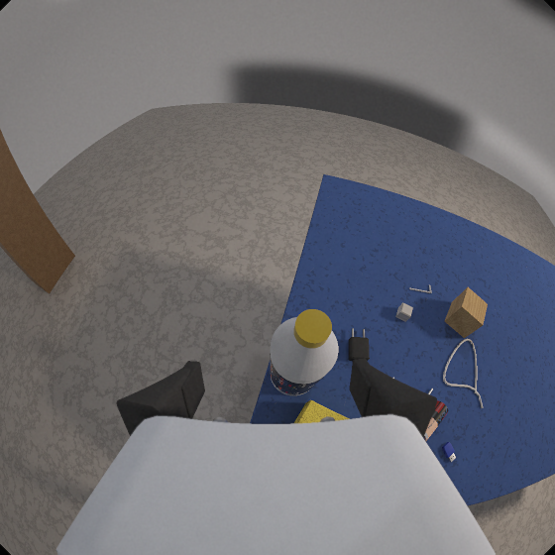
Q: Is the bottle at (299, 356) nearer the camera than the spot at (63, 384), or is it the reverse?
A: The bottle at (299, 356)
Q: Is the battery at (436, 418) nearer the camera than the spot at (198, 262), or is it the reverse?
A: The battery at (436, 418)
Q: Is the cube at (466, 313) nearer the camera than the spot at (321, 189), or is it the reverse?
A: The cube at (466, 313)
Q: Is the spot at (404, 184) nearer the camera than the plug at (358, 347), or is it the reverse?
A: The plug at (358, 347)
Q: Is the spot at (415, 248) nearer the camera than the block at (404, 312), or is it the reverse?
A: The block at (404, 312)
